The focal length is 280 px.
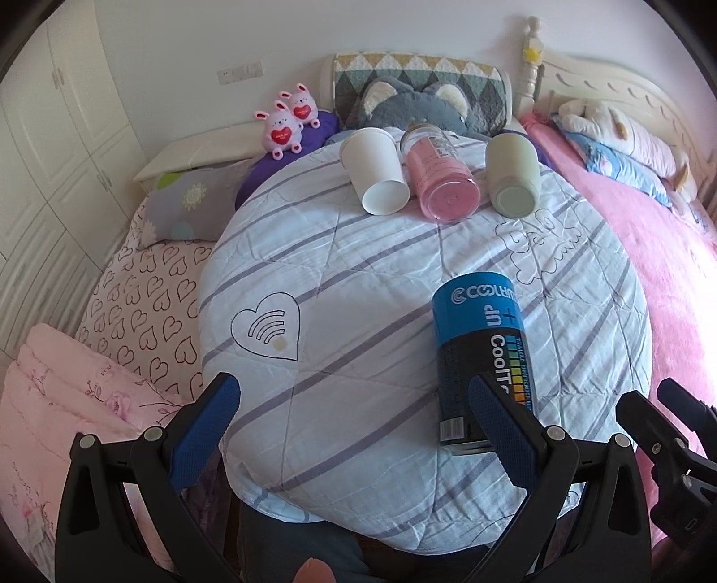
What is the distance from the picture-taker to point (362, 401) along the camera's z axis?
18.9 cm

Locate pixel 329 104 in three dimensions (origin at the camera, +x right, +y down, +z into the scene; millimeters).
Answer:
(-91, -745, 894)

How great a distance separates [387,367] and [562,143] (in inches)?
46.68

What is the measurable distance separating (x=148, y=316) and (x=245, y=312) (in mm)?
831

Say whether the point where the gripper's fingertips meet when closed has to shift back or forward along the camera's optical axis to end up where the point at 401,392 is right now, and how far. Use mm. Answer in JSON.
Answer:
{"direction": "forward", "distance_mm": 60}

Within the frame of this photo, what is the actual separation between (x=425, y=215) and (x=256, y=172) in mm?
554

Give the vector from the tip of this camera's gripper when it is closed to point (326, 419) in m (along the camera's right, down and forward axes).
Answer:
(-0.019, 0.054, 0.052)

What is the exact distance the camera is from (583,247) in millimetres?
257

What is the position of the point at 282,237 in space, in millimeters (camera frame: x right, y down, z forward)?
(-75, -62, 288)

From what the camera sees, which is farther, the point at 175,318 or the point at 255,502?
the point at 175,318

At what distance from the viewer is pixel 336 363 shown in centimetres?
20.7

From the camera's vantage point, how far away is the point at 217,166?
103.0 cm

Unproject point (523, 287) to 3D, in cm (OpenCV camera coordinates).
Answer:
(16.8, -0.7, 23.4)

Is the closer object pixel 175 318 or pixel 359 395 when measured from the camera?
pixel 359 395

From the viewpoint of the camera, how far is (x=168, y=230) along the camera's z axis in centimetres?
94.3

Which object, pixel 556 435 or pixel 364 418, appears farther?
pixel 364 418

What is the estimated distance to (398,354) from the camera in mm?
207

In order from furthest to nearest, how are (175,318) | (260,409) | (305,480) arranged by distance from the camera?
(175,318) → (260,409) → (305,480)

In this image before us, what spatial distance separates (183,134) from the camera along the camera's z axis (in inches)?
49.82

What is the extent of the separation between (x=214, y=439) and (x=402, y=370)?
0.15 metres

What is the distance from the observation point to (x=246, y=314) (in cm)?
23.6

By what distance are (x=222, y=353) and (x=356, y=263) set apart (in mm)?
148

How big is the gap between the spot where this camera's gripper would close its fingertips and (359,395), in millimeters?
72

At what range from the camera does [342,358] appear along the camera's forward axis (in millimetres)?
209

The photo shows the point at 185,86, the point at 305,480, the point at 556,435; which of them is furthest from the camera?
the point at 185,86

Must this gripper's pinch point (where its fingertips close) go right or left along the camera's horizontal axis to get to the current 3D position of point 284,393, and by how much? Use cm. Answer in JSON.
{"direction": "left", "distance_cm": 5.1}

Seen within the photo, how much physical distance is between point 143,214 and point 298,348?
1.36m
